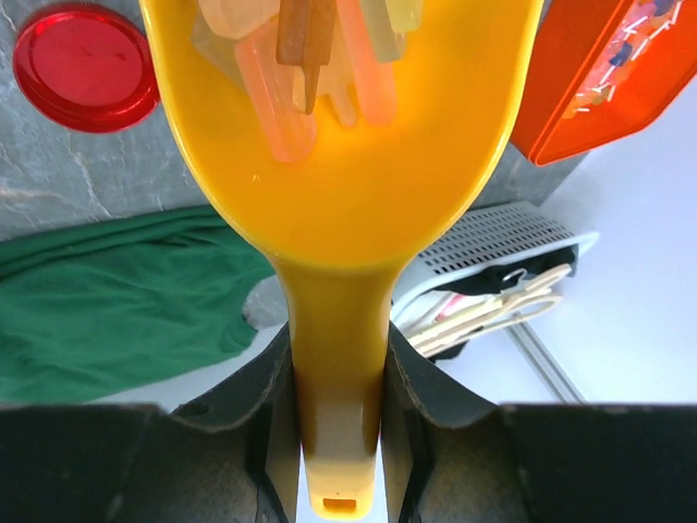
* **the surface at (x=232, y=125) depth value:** 7.0 centimeters
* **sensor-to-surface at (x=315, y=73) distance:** 6.7 centimeters
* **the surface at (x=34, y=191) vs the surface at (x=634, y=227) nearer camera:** the surface at (x=34, y=191)
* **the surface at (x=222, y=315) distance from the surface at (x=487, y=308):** 30.6 centimeters
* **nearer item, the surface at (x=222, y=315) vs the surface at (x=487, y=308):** the surface at (x=222, y=315)
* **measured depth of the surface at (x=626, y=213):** 58.6 centimeters
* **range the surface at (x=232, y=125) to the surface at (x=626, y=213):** 65.9 centimeters
